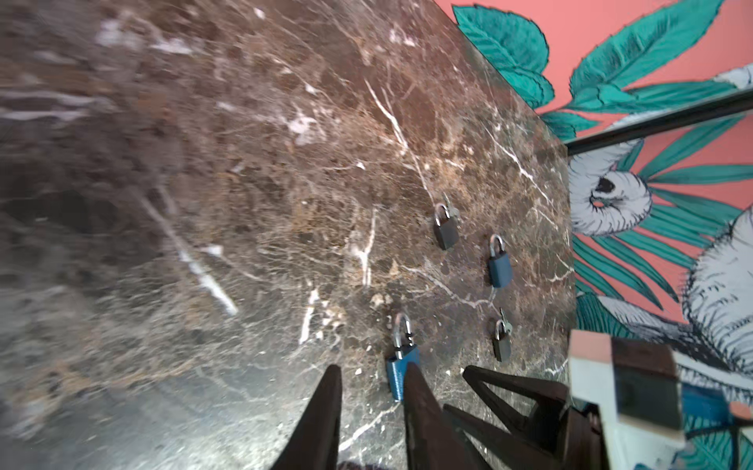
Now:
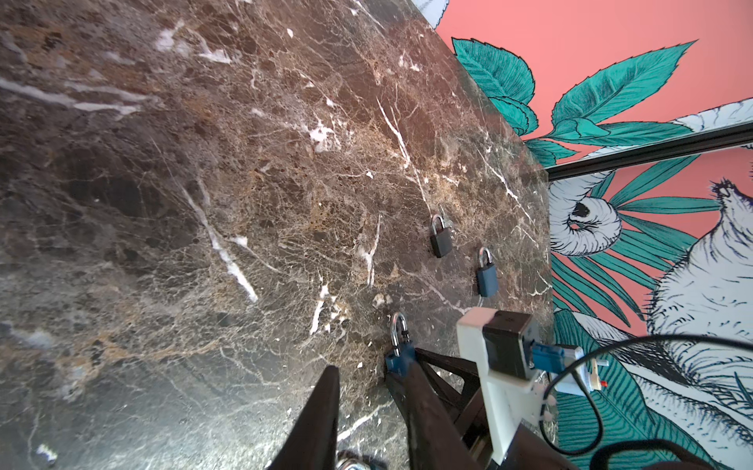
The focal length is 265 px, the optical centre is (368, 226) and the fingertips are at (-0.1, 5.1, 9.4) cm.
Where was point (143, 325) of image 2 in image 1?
[106, 350]
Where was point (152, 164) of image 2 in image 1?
[104, 174]
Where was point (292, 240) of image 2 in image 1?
[274, 244]
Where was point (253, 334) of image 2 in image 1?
[234, 349]
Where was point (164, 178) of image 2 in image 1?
[119, 189]
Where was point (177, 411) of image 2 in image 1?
[151, 438]
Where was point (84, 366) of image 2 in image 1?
[40, 400]
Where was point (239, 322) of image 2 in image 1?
[218, 338]
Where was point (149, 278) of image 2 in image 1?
[109, 299]
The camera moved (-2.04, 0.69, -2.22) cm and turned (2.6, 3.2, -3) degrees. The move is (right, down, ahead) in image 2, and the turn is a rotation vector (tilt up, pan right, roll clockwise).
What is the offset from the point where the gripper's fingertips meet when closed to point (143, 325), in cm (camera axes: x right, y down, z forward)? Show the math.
Same point in image 1: (106, 350)
Lens distortion: small
Without the rotation = (106, 350) rotated by (-2.6, -3.2, 3) degrees = (61, 358)
Parallax in x = 61 - 143 = -82 px
Pixels from centre = 61 - 368 = -307 px
Depth = (focal length * move right - pixels from centre * move ahead) / parallax = (265 * (-2.04) - (-307) * (-2.22)) / (-82) = (-540.6 - 681.54) / (-82) = -1222.14 / (-82) = 14.9 cm
Right of the camera ~ -12.7 cm
Down from the camera ~ 5.2 cm
Offset = (right, down, depth) - fingertips = (-12.7, 5.2, 14.9) - (-0.1, 5.1, 9.4) = (-12.6, 0.1, 5.5) cm
If I closed now, would that point be between the fingertips? no
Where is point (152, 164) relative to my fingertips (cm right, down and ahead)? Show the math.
Same point in image 1: (104, 174)
Lens distortion: small
Without the rotation = (104, 174) rotated by (-2.6, -3.2, 3) degrees = (78, 169)
Parallax in x = 78 - 152 = -74 px
Pixels from centre = 78 - 368 = -290 px
Depth = (focal length * move right - pixels from centre * move ahead) / parallax = (265 * (-2.04) - (-290) * (-2.22)) / (-74) = (-540.6 - 643.8) / (-74) = -1184.4 / (-74) = 16.0 cm
Right of the camera ~ -13.1 cm
Down from the camera ~ -3.5 cm
Offset = (right, down, depth) - fingertips = (-13.1, -3.5, 16.0) - (-0.1, 5.1, 9.4) = (-13.0, -8.6, 6.6) cm
If I closed now, would that point be between the fingertips? no
